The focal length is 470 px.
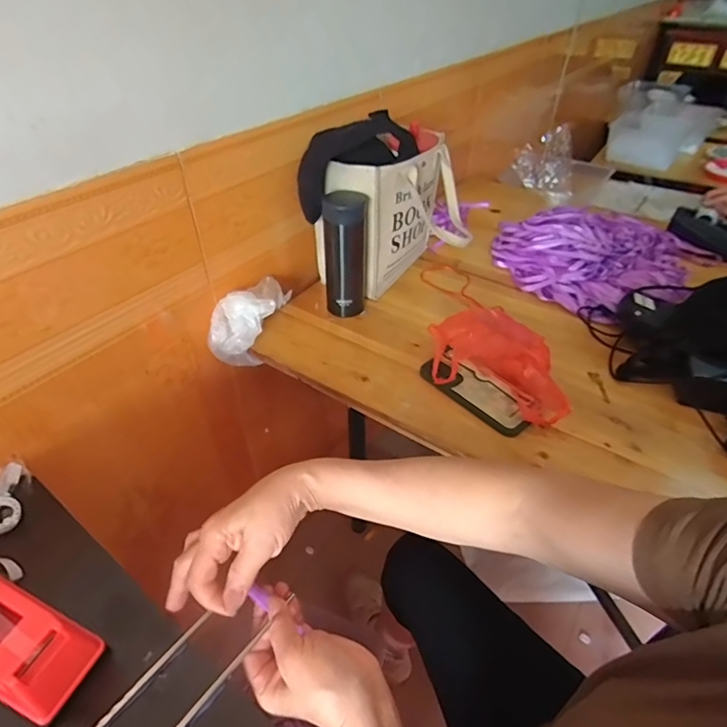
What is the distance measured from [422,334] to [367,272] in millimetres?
141

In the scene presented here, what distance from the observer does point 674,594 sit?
0.28 metres

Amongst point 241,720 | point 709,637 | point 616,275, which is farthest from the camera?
point 616,275

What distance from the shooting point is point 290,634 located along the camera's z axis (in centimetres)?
37.7

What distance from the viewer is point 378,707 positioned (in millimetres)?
349

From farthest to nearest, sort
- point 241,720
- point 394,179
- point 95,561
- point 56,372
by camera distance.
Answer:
1. point 394,179
2. point 56,372
3. point 95,561
4. point 241,720

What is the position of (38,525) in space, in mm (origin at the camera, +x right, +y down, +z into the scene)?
(-337, 168, 486)

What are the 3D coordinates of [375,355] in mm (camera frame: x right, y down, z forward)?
(19, -12, 715)

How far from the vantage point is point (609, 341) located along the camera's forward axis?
73.2 centimetres

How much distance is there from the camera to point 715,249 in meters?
0.95

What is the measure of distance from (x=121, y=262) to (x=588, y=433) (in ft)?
2.04

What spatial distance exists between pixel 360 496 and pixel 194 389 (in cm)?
44.9

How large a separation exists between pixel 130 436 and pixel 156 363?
0.405 ft

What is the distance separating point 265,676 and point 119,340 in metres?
0.44

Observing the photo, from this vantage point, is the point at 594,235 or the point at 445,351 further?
the point at 594,235

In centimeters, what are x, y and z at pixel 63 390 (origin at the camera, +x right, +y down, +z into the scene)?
(-36.9, 3.4, 57.7)

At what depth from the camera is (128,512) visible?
0.74 meters

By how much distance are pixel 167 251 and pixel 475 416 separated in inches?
17.99

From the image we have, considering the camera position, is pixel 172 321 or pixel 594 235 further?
pixel 594 235

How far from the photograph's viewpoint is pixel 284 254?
0.86m

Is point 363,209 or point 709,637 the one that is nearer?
point 709,637

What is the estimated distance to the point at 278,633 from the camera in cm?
37.8

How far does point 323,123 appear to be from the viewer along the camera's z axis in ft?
2.54
